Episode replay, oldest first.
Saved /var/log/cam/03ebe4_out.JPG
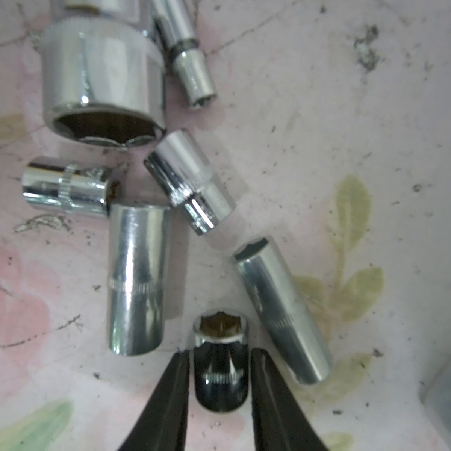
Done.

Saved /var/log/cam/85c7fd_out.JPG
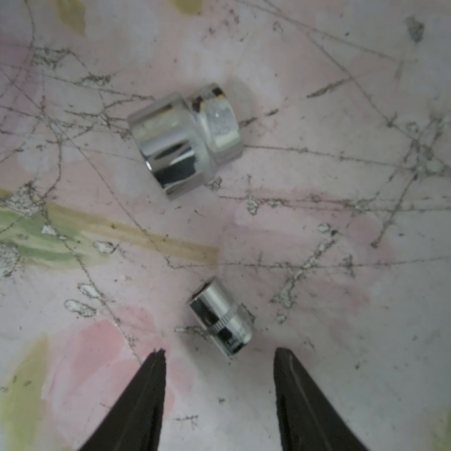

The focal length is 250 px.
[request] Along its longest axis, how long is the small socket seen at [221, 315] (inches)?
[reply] 1.0 inches
